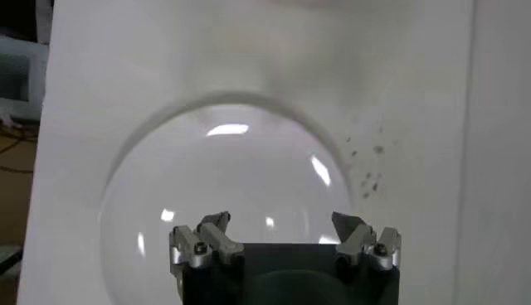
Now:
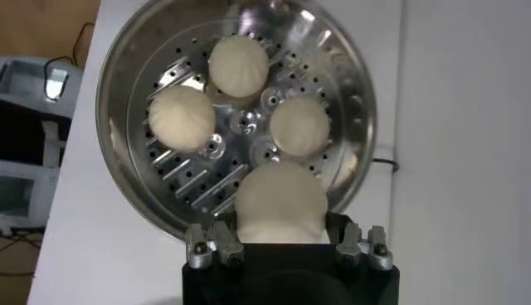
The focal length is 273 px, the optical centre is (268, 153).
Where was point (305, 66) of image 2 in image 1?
out of view
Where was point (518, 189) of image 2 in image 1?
out of view
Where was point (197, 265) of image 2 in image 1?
on the gripper
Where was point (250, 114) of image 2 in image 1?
out of view
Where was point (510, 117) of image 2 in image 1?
out of view
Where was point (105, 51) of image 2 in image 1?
out of view
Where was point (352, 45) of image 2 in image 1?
out of view
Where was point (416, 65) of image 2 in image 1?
out of view
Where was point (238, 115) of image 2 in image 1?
out of view
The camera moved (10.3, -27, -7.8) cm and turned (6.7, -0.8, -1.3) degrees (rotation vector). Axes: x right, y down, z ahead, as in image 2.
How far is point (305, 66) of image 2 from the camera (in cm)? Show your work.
In image 1: out of view, so can't triangulate
Estimated depth ≈ 37.1 cm
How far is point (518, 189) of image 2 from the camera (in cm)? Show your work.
In image 1: out of view, so can't triangulate
Estimated depth ≈ 35.9 cm
